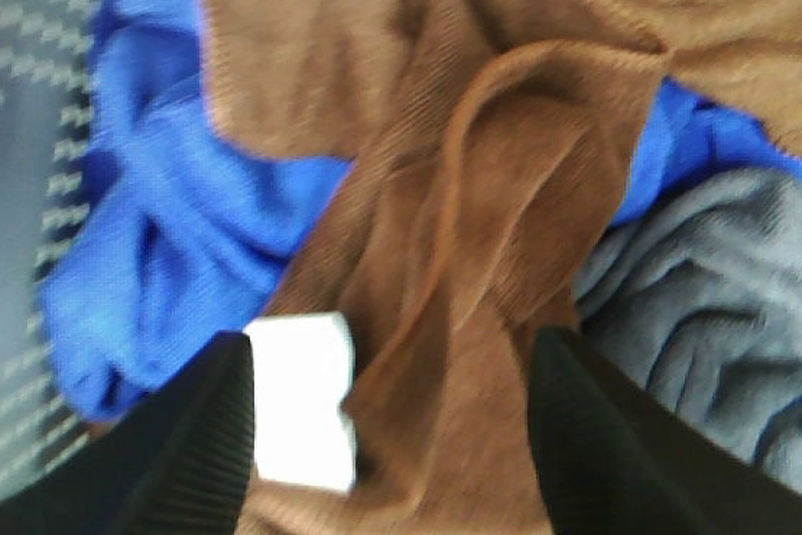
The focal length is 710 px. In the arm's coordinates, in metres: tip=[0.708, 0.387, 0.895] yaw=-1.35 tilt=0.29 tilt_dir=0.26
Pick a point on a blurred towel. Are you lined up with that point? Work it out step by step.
Blurred towel: pixel (464, 285)
Going straight down, the gripper lands at: (386, 324)
Error right in the picture ≈ 0.019 m
Error up in the picture ≈ 0.006 m
Picture right, in the arm's axes = (cos(yaw), sin(yaw)) = (cos(-1.35), sin(-1.35)) = (0.219, -0.976)
Picture up, in the arm's axes = (-sin(yaw), cos(yaw)) = (0.976, 0.219)
Move = error right × picture right + error up × picture up = 0.019 × (0.219, -0.976) + 0.006 × (0.976, 0.219) = (0.010, -0.017) m
Goal = tip + move = (0.708, 0.387) + (0.010, -0.017) = (0.718, 0.370) m
Distance to move = √(0.010² + (-0.017)²) = 0.01972 m
Lined up (within 0.02 m)? 0.01972 < 0.02, so yes
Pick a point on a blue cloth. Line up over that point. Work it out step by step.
Blue cloth: pixel (162, 255)
Going straight down, the gripper lands at: (386, 324)
Error right in the picture ≈ -0.066 m
Error up in the picture ≈ 0.006 m
Picture right, in the arm's axes = (cos(yaw), sin(yaw)) = (cos(-1.35), sin(-1.35)) = (0.219, -0.976)
Picture up, in the arm's axes = (-sin(yaw), cos(yaw)) = (0.976, 0.219)
Move = error right × picture right + error up × picture up = -0.066 × (0.219, -0.976) + 0.006 × (0.976, 0.219) = (-0.009, 0.066) m
Goal = tip + move = (0.708, 0.387) + (-0.009, 0.066) = (0.699, 0.453) m
Distance to move = √((-0.009)² + 0.066²) = 0.067 m
Lined up before the move (within 0.02 m)? 0.067 ≥ 0.02, so no
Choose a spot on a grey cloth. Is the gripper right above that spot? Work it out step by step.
Grey cloth: pixel (717, 285)
Going straight down, the gripper lands at: (386, 324)
Error right in the picture ≈ 0.101 m
Error up in the picture ≈ -0.001 m
Picture right, in the arm's axes = (cos(yaw), sin(yaw)) = (cos(-1.35), sin(-1.35)) = (0.219, -0.976)
Picture up, in the arm's axes = (-sin(yaw), cos(yaw)) = (0.976, 0.219)
Move = error right × picture right + error up × picture up = 0.101 × (0.219, -0.976) + (-0.001) × (0.976, 0.219) = (0.021, -0.099) m
Goal = tip + move = (0.708, 0.387) + (0.021, -0.099) = (0.729, 0.288) m
Distance to move = √(0.021² + (-0.099)²) = 0.101 m
Lined up (within 0.02 m)? 0.101 ≥ 0.02, so no
